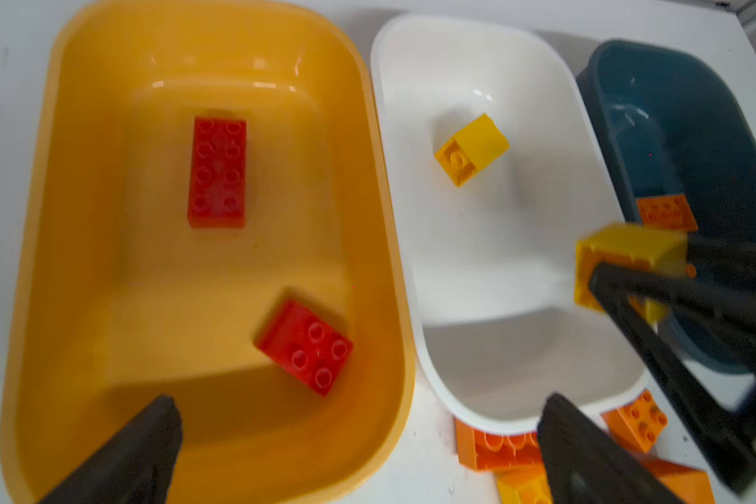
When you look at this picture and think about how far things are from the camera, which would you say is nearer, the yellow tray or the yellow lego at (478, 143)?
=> The yellow tray
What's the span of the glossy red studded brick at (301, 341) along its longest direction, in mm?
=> 46 millimetres
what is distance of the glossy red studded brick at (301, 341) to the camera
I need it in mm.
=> 211 millimetres
